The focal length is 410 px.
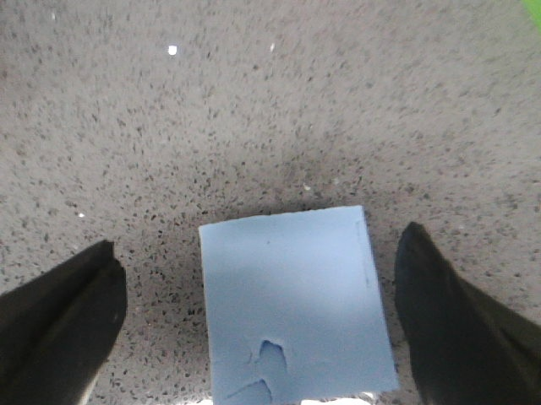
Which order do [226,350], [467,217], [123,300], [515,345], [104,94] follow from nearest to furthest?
[515,345] < [123,300] < [226,350] < [467,217] < [104,94]

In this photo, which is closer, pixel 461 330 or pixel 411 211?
pixel 461 330

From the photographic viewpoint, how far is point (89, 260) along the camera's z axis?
0.289 ft

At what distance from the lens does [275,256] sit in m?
0.14

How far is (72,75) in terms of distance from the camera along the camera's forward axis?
0.23 metres

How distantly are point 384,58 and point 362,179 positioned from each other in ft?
0.24

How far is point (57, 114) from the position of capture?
8.92 inches

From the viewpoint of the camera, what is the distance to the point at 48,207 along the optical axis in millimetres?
211

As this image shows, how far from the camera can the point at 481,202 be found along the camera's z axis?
0.692 feet

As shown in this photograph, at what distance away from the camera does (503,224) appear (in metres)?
0.21

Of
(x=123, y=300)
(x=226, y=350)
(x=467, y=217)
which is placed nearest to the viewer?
(x=123, y=300)

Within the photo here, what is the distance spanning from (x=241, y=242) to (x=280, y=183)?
7.3 cm

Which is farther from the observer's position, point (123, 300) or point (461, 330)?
point (123, 300)

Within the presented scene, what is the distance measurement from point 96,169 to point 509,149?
216 millimetres

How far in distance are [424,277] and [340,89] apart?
0.511 feet

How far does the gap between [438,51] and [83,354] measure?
9.09 inches

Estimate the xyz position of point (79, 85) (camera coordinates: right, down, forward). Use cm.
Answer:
(-10.6, -5.5, 23.2)

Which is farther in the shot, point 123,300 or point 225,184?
point 225,184

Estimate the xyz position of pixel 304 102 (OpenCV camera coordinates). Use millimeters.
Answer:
(18, -45, 228)

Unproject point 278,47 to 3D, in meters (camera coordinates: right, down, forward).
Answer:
(0.004, -0.078, 0.239)

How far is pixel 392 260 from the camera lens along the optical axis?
0.20 m

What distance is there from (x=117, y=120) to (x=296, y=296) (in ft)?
0.47

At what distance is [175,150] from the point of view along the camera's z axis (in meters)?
0.22
